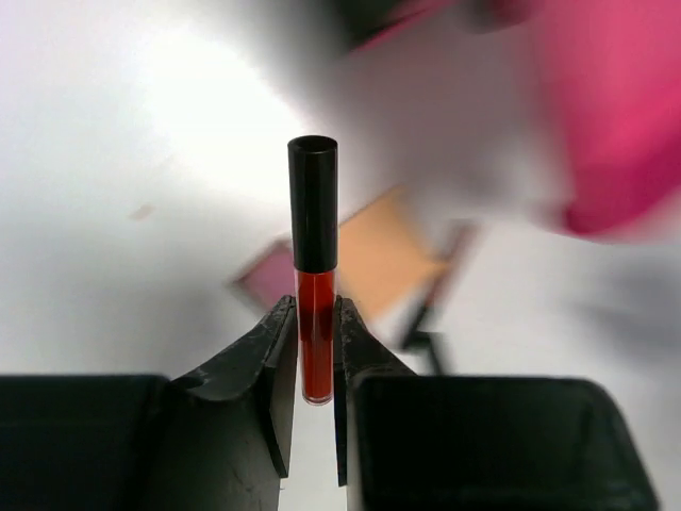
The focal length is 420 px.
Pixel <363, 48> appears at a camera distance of 25.1 centimeters.
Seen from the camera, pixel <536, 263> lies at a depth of 31.9 centimeters.
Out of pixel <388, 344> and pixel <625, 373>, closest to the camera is pixel <388, 344>.
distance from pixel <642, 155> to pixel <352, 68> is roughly 16.0 centimeters
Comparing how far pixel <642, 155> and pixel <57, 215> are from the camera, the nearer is pixel <642, 155>.
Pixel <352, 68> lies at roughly 25.4 centimeters from the camera.
